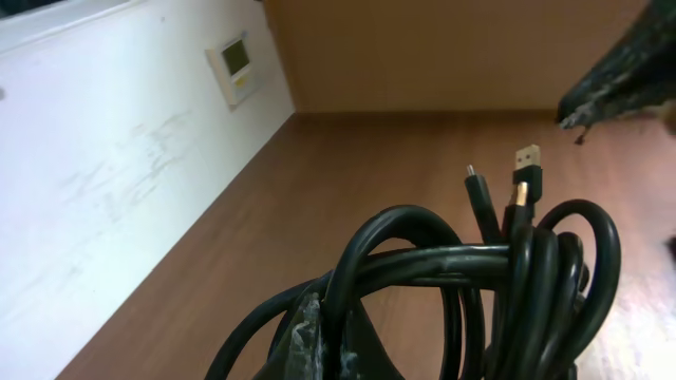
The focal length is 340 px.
- Camera-to-wall @ (116, 211) range?
- approx. 52.9 cm
- Camera-to-point (637, 347) range?
- approx. 35.4 cm
- Camera-to-point (89, 240) range?
- approx. 49.4 cm
- Camera-to-point (155, 209) range?
- approx. 59.1 cm
